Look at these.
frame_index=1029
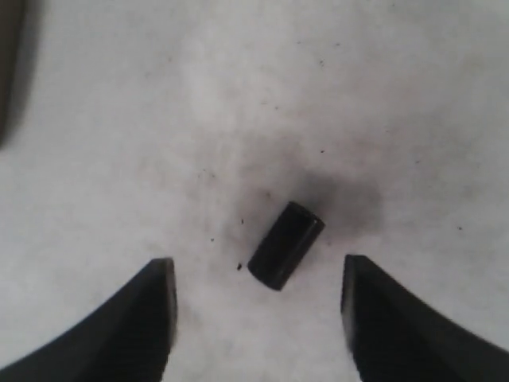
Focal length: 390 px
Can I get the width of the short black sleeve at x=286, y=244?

1.7cm

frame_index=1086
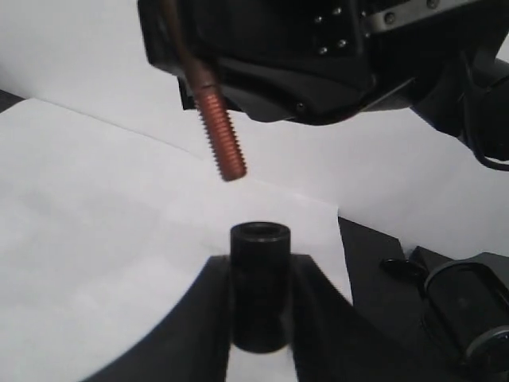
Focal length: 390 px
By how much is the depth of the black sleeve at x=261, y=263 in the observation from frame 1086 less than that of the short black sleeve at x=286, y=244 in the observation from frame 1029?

4.9cm

